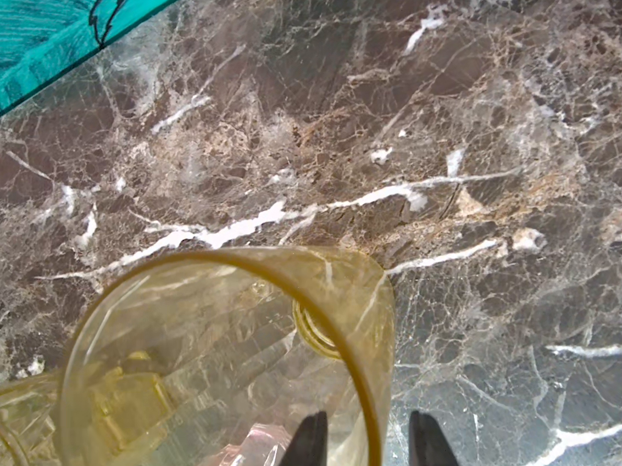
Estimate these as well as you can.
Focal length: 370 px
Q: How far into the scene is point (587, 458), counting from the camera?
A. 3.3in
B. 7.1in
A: B
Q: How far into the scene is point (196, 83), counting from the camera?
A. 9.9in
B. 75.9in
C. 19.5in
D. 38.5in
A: A
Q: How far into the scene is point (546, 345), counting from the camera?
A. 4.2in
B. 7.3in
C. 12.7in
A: B
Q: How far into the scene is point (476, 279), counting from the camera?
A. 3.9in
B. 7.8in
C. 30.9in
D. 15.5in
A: B
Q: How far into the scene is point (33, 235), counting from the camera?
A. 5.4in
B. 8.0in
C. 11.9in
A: C
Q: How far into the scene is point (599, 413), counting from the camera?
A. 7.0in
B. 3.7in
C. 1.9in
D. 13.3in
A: A
